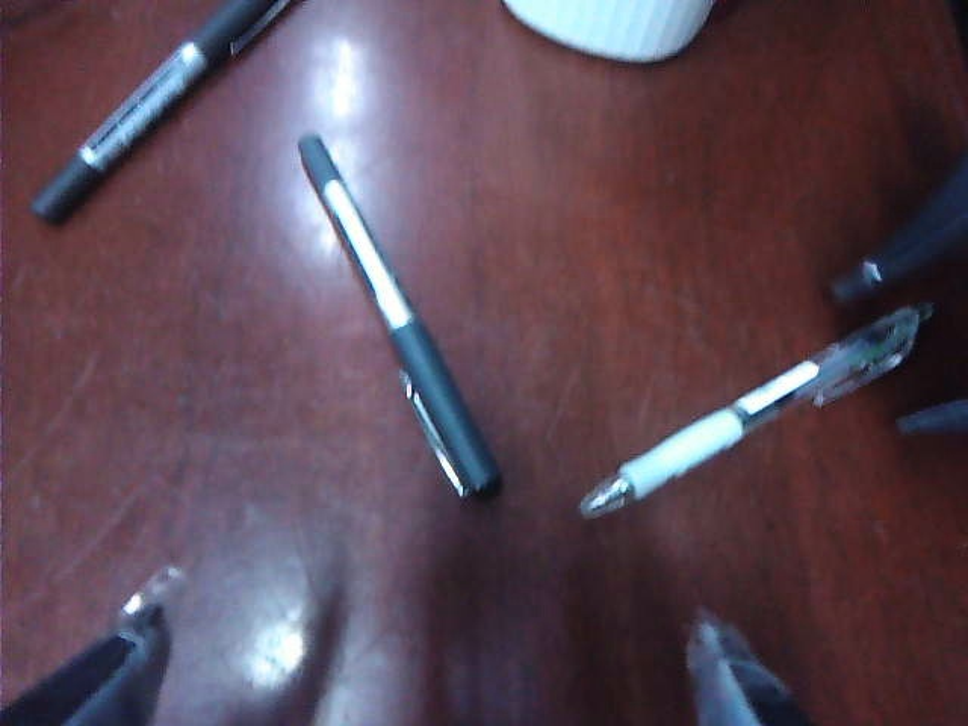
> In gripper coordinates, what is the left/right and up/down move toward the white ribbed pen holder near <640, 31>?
Right: 6.0 cm, then up: 6.4 cm.
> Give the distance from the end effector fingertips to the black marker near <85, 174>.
20.7 cm.
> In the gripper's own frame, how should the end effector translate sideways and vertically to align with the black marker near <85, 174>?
Left: 12.7 cm, then up: 2.4 cm.
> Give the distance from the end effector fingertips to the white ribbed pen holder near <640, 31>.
23.5 cm.
